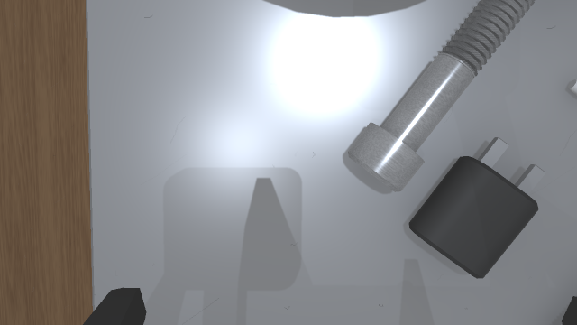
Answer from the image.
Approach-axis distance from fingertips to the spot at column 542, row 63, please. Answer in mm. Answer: roughly 143 mm
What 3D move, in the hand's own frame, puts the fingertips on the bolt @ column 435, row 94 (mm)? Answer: right: 47 mm, up: 6 mm, forward: 112 mm
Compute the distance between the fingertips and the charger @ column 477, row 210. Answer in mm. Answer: roughly 120 mm
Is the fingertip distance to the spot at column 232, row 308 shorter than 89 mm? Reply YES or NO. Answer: NO
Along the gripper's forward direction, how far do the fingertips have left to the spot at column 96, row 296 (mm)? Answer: roughly 88 mm
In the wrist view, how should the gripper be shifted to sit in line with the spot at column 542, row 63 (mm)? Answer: right: 106 mm, up: 11 mm
